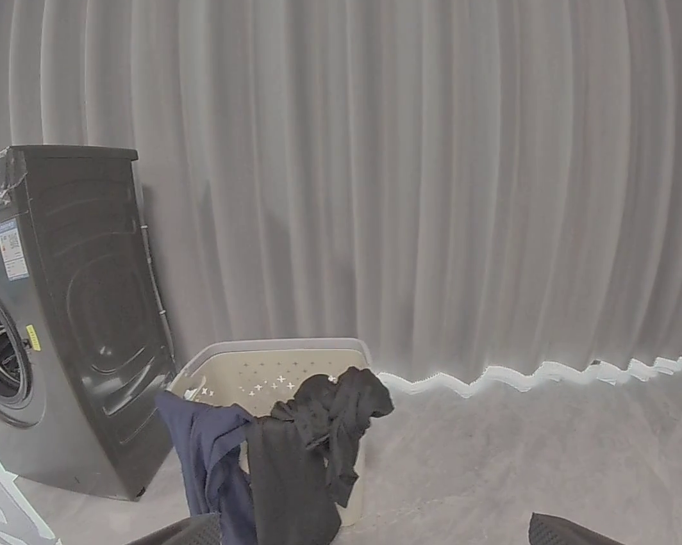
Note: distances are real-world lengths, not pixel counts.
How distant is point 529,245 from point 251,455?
39.75 inches

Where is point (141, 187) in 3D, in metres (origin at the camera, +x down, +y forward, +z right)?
(-0.282, 0.969, -0.610)

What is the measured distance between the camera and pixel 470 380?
1.080 m

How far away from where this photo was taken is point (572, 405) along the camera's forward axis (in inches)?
36.50

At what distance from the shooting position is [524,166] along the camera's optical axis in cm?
96.5

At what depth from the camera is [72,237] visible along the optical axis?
613mm

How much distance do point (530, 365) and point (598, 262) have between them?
0.445 m

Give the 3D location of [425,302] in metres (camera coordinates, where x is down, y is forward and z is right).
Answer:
(0.090, 1.045, 0.269)

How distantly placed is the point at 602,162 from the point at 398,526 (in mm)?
1242

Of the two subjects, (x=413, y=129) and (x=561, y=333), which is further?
(x=561, y=333)

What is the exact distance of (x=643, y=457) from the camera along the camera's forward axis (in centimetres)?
63.7

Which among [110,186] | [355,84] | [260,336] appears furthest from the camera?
[260,336]

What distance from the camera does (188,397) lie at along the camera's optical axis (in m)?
0.613

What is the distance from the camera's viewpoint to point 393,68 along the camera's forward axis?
2.980 feet

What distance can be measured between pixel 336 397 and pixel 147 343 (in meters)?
0.663

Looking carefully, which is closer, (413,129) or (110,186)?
(110,186)

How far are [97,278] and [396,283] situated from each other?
823mm

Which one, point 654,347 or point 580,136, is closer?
point 580,136

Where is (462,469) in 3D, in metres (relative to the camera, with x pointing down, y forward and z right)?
(0.495, 0.724, 0.313)

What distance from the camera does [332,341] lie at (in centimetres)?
73.4

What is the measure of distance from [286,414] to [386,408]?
17.3 cm

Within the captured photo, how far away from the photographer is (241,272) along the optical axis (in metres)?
1.076

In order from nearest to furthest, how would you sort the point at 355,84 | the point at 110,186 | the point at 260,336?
the point at 110,186 → the point at 355,84 → the point at 260,336
